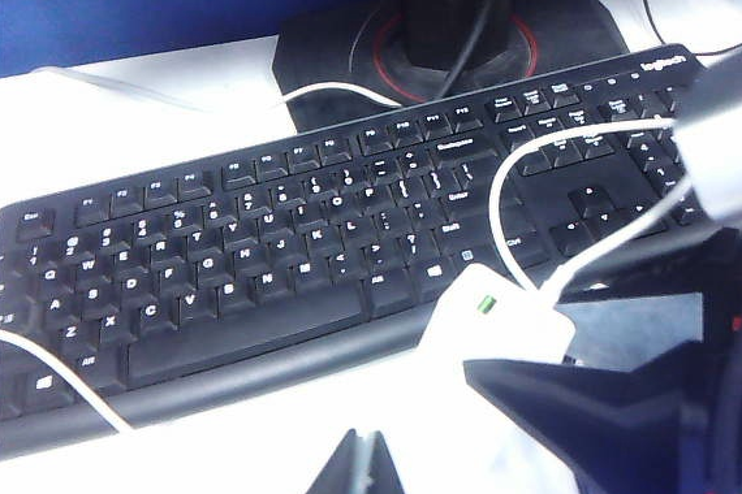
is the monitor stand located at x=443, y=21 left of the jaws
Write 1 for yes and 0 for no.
0
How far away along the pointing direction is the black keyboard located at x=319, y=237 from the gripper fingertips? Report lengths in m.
Around 0.197 metres to go.
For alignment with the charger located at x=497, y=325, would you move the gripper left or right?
Should be right.
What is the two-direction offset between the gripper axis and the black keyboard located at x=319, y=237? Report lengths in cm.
It's 4.7 centimetres to the left and 8.9 centimetres down.
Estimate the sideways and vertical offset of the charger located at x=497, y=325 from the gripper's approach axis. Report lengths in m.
The alignment correction needed for the charger located at x=497, y=325 in the gripper's frame is 0.034 metres to the right and 0.058 metres down.
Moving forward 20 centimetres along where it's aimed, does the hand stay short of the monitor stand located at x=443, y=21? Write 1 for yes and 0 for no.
1
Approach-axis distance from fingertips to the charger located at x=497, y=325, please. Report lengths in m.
The charger located at x=497, y=325 is 0.093 metres ahead.
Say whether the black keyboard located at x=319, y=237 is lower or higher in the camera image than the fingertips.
The black keyboard located at x=319, y=237 is higher in the camera image.
